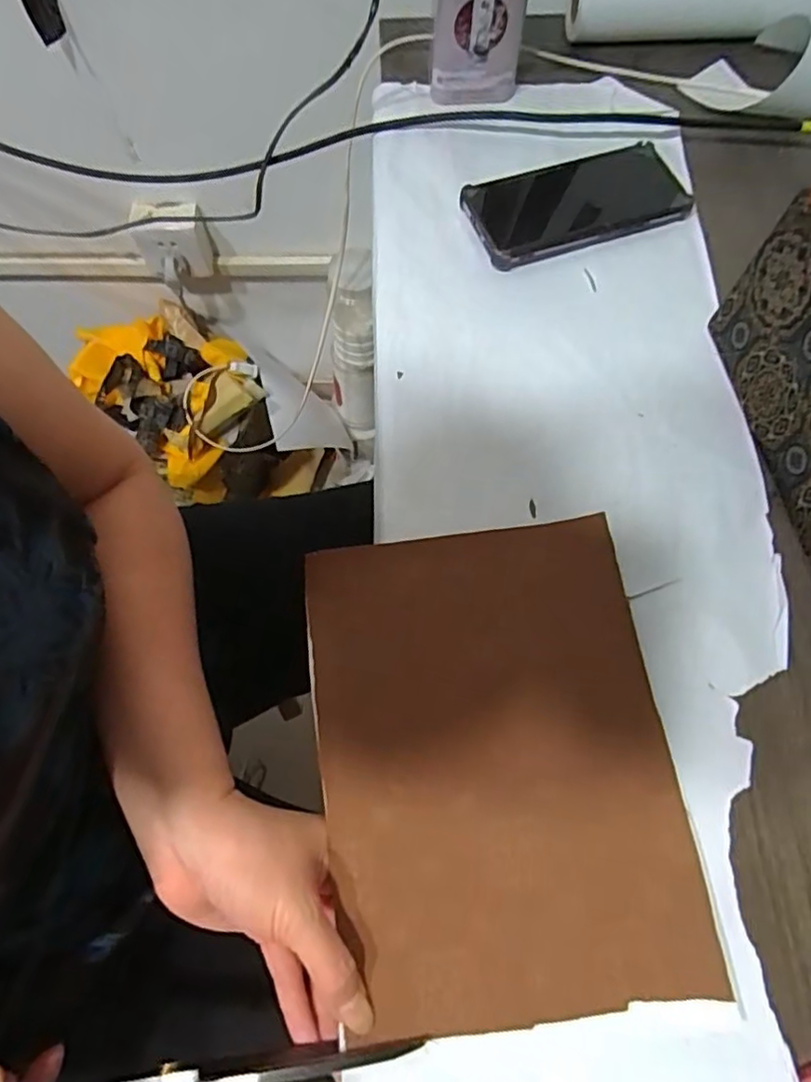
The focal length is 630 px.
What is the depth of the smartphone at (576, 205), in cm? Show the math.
Opposite edges: (476, 233), (675, 176)
True size across the view ≈ 16.2 cm
Size in the image = √((675 - 476)² + (233 - 176)²) = 207 px
Depth = focal length · true size / size in the image = 630 · 16.2 / 207 = 49.3 cm
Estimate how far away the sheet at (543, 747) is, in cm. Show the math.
Opposite edges: (476, 531), (540, 1026)
True size across the view ≈ 27.6 cm
Size in the image = √((540 - 476)² + (1026 - 531)²) = 499 px
Depth = focal length · true size / size in the image = 630 · 27.6 / 499 = 34.8 cm
